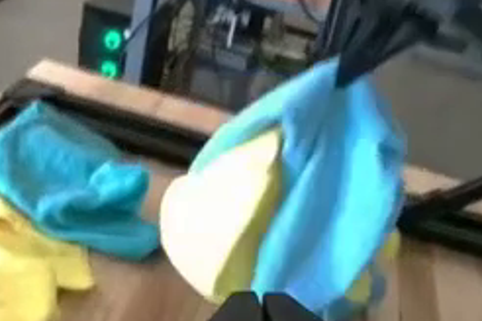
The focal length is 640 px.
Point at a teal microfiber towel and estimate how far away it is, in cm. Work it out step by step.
Pixel: (44, 161)
Opposite edges: (0, 130), (157, 247)
Size in pixels = sqrt((157 - 0)**2 + (247 - 130)**2) = 196 px
Physical size ~ 19.6 cm
Depth = focal length * physical size / size in pixels = 640 * 19.6 / 196 = 64.0 cm
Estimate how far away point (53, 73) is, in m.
0.92
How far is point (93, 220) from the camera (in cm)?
63.6
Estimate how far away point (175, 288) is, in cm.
60.5
